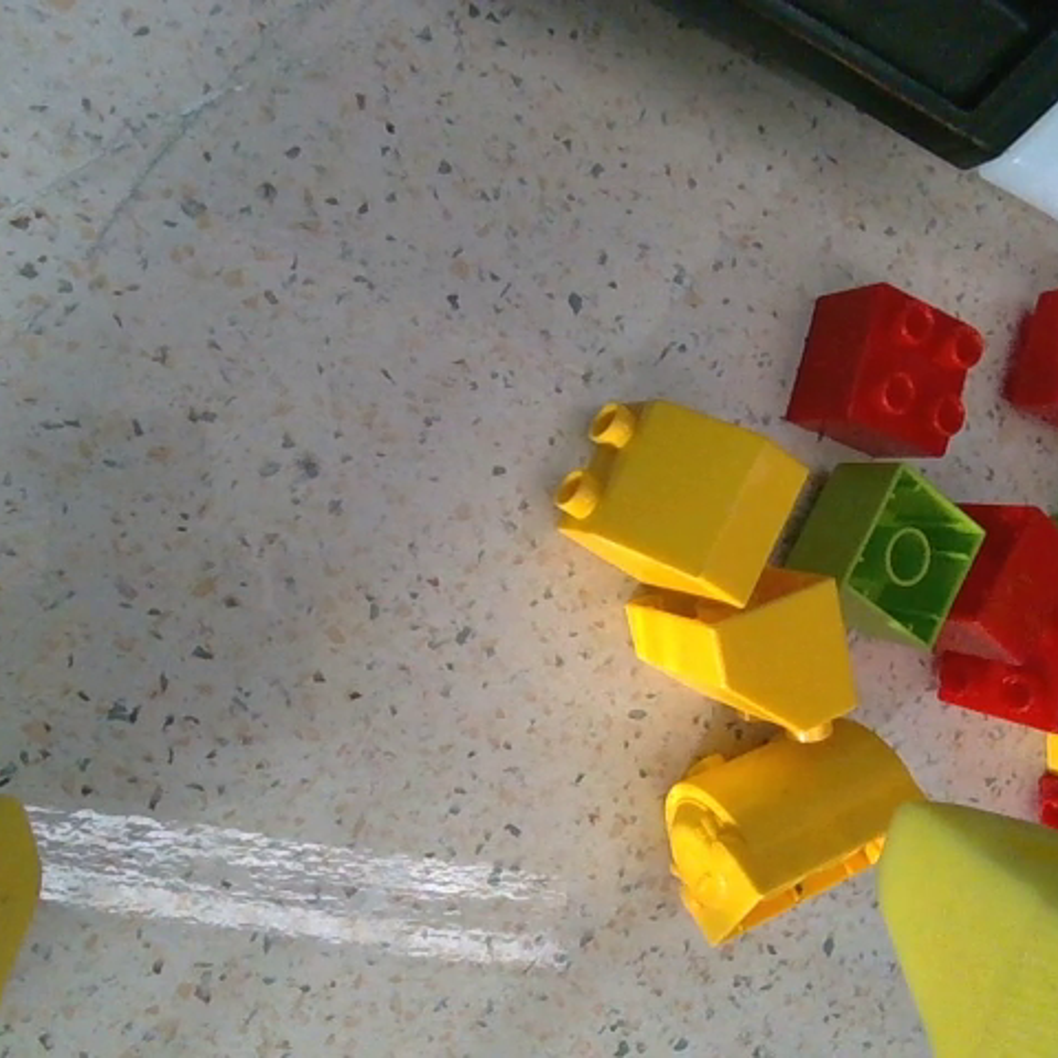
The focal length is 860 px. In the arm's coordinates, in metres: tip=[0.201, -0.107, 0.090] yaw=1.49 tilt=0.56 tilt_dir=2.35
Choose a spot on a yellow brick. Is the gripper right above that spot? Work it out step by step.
Yellow brick: pixel (774, 660)
Spot straight below the gripper: (300, 680)
Offset right in the picture: about 0.087 m
Offset up in the picture: about 0.004 m
Picture right, in the arm's axes = (cos(yaw), sin(yaw)) = (cos(1.49), sin(1.49)) = (0.081, 0.997)
Picture up, in the arm's axes = (-sin(yaw), cos(yaw)) = (-0.997, 0.081)
Move = offset right * picture right + offset up * picture up = 0.087 * (0.081, 0.997) + 0.004 * (-0.997, 0.081) = (0.003, 0.087) m
Goal = tip + move = (0.201, -0.107) + (0.003, 0.087) = (0.204, -0.020) m
Length of the move = sqrt(0.003^2 + 0.087^2) = 0.087 m
Lined up (within 0.02 m)? 0.087 >= 0.02, so no
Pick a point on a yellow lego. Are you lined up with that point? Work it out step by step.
Yellow lego: pixel (686, 497)
Spot straight below the gripper: (300, 680)
Offset right in the picture: about 0.070 m
Offset up in the picture: about 0.036 m
Picture right, in the arm's axes = (cos(yaw), sin(yaw)) = (cos(1.49), sin(1.49)) = (0.081, 0.997)
Picture up, in the arm's axes = (-sin(yaw), cos(yaw)) = (-0.997, 0.081)
Move = offset right * picture right + offset up * picture up = 0.070 * (0.081, 0.997) + 0.036 * (-0.997, 0.081) = (-0.030, 0.073) m
Goal = tip + move = (0.201, -0.107) + (-0.030, 0.073) = (0.171, -0.034) m
Length of the move = sqrt((-0.030)^2 + 0.073^2) = 0.079 m
Lined up (within 0.02 m)? 0.079 >= 0.02, so no
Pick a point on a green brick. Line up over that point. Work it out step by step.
Green brick: pixel (880, 530)
Spot straight below the gripper: (300, 680)
Offset right in the picture: about 0.129 m
Offset up in the picture: about 0.028 m
Picture right, in the arm's axes = (cos(yaw), sin(yaw)) = (cos(1.49), sin(1.49)) = (0.081, 0.997)
Picture up, in the arm's axes = (-sin(yaw), cos(yaw)) = (-0.997, 0.081)
Move = offset right * picture right + offset up * picture up = 0.129 * (0.081, 0.997) + 0.028 * (-0.997, 0.081) = (-0.017, 0.131) m
Goal = tip + move = (0.201, -0.107) + (-0.017, 0.131) = (0.184, 0.024) m
Length of the move = sqrt((-0.017)^2 + 0.131^2) = 0.132 m
Lined up already (within 0.02 m)? 0.132 >= 0.02, so no
